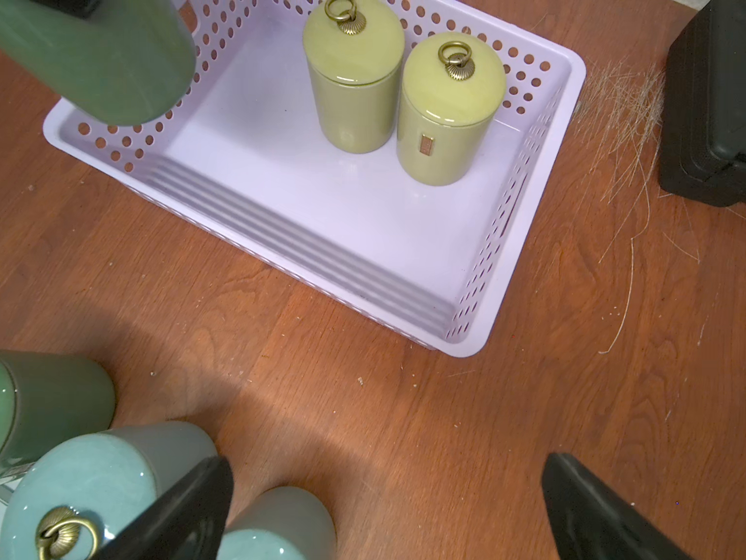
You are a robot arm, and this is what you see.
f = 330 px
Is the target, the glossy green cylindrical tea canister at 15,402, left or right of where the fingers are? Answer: Should be left.
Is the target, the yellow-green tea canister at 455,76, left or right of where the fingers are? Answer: Should be right.
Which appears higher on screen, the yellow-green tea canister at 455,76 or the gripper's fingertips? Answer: The yellow-green tea canister at 455,76 is higher in the shot.
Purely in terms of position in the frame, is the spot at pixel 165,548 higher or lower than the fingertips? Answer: The spot at pixel 165,548 is lower in the frame.
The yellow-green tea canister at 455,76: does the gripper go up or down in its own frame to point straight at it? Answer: In the end effector's frame, the vertical direction toward the yellow-green tea canister at 455,76 is up.
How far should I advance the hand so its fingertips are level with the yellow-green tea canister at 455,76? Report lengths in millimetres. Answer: Close to 215 millimetres.
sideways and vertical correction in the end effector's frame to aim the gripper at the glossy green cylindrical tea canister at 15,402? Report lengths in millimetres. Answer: The gripper should go 216 millimetres to the left and 50 millimetres down.
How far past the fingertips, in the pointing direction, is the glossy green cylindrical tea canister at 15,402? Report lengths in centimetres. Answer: 7.6 centimetres from the fingertips.
